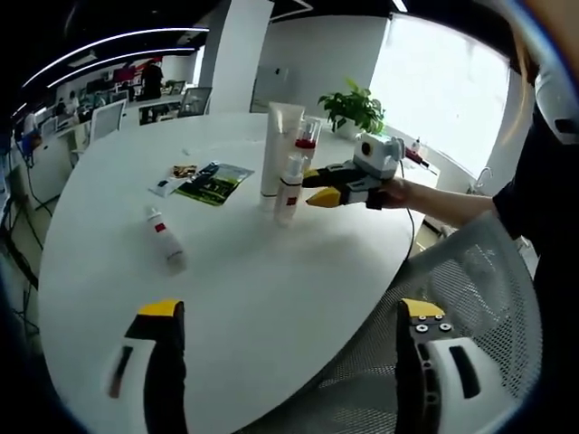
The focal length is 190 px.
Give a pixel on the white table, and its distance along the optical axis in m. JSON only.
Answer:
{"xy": [271, 298], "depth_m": 0.215}

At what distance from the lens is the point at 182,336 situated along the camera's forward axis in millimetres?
74

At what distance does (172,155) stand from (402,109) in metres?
2.50

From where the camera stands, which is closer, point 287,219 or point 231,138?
point 287,219

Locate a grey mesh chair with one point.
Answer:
[470,298]

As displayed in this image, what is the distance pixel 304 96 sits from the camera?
103.06 inches

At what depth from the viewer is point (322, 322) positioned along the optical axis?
0.662 feet

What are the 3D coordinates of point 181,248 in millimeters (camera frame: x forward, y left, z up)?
(212, 143, -40)

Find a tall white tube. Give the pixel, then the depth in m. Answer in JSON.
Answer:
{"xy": [279, 145], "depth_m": 0.269}

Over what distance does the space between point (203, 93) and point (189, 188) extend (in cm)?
199.9

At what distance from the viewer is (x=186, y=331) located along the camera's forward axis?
6.11 inches

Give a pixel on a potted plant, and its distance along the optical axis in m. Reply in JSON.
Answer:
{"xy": [355, 108], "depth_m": 0.878}

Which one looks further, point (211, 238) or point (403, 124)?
point (403, 124)

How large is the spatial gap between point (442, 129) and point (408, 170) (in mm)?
1580

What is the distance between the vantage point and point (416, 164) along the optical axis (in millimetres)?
1136

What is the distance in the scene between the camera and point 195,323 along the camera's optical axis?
0.17 metres

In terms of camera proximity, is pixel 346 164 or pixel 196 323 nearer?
pixel 196 323

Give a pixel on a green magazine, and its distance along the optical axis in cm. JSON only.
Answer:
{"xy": [214, 182], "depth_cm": 38.0}

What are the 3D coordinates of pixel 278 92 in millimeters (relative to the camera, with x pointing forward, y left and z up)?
(2831, 263, 2180)

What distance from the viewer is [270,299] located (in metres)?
0.21

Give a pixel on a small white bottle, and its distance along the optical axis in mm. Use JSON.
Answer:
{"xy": [289, 191], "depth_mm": 277}

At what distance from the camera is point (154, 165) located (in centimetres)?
39.7

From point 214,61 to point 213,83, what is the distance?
1.153 feet
